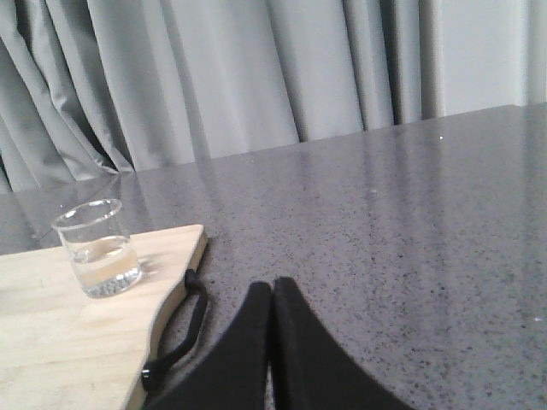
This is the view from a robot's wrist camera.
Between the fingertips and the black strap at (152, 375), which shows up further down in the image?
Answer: In the image, the black strap at (152, 375) appears further down.
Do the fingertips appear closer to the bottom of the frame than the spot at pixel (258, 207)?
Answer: Yes.
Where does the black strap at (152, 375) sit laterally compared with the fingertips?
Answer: With respect to the gripper tips, the lateral displacement of the black strap at (152, 375) is 0.067 m left.
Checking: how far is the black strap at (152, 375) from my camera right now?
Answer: By my estimate, the black strap at (152, 375) is 0.227 m from the camera.
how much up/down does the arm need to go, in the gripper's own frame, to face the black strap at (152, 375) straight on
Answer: Aligning the fingers with the black strap at (152, 375), as seen in the wrist camera, takes a vertical move of 0.100 m down.
